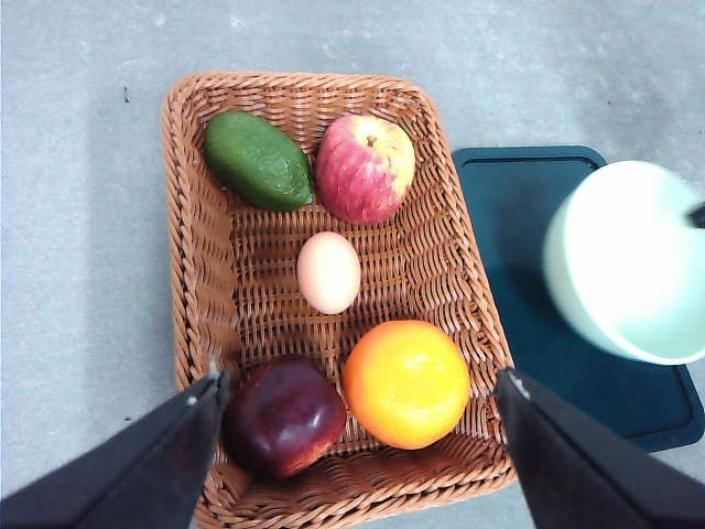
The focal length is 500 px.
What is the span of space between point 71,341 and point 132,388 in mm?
51

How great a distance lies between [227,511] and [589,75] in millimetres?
528

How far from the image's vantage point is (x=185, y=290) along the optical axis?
0.291 metres

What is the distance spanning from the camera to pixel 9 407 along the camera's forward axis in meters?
0.301

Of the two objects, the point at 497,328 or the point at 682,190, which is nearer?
the point at 497,328

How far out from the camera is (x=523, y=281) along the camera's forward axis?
41.4cm

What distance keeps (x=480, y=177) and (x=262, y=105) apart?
0.650 feet

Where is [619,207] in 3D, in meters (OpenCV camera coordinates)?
(0.197, -0.044, 0.392)

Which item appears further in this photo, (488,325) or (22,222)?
(22,222)

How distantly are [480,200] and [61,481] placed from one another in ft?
1.303

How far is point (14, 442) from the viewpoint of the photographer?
0.295 m

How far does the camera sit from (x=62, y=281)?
0.336 meters

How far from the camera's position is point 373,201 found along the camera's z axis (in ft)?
1.124

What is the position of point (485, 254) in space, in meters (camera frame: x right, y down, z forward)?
(0.099, -0.008, 0.416)

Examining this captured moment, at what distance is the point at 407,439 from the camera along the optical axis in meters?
0.288

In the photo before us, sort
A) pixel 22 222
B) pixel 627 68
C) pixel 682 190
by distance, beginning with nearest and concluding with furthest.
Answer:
1. pixel 22 222
2. pixel 682 190
3. pixel 627 68

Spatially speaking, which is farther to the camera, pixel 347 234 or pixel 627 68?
pixel 627 68

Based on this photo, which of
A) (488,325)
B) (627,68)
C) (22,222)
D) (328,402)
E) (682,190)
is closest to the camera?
(328,402)

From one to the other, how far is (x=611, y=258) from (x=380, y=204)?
0.202 metres

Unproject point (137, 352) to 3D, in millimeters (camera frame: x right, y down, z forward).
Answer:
(-150, 58, 329)

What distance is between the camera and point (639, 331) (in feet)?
1.242

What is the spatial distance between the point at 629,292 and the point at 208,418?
378mm

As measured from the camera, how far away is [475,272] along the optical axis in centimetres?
33.6
